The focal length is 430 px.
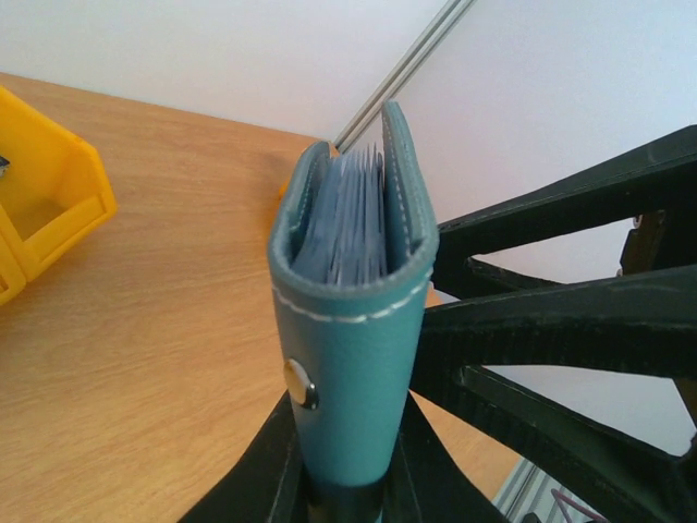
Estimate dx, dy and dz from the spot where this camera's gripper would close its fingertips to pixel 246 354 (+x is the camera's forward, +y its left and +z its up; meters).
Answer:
(0.360, 0.106, -0.069)

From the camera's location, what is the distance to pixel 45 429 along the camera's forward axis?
1.000 feet

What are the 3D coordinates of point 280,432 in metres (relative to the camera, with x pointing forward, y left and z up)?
(0.075, 0.011, -0.031)

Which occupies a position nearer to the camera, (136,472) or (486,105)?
(136,472)

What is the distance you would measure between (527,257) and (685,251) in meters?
0.68

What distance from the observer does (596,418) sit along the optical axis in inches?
27.71

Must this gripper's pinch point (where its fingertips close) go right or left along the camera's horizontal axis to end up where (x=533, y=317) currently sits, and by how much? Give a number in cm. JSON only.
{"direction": "right", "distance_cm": 3.1}

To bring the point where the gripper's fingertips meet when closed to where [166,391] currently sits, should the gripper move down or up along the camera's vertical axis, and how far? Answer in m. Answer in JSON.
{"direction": "down", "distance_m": 0.085}

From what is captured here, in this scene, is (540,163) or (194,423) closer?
(194,423)

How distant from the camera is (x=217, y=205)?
0.57 m

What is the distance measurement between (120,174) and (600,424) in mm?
534

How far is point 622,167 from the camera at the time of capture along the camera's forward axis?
10.1 centimetres

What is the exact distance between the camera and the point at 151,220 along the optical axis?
48.4cm

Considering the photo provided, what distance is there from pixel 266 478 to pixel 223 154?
64.7 cm

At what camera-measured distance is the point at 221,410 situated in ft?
1.31

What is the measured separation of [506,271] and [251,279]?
1.426 feet

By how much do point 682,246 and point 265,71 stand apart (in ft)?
2.26

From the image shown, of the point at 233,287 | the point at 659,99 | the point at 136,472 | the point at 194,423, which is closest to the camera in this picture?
the point at 136,472

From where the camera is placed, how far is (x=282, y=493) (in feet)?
0.21

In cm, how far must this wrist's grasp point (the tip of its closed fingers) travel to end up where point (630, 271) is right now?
8.7

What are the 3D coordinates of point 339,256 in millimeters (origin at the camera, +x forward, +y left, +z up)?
(57, 1, 0)

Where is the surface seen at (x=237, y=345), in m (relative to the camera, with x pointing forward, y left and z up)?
(0.455, 0.114, -0.093)

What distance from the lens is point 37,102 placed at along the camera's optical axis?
0.48 metres

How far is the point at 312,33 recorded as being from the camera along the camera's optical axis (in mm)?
672

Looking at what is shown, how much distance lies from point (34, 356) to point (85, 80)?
1.256ft

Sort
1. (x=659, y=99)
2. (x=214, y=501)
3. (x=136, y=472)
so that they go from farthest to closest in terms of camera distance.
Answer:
1. (x=659, y=99)
2. (x=136, y=472)
3. (x=214, y=501)

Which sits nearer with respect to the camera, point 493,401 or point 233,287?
point 493,401
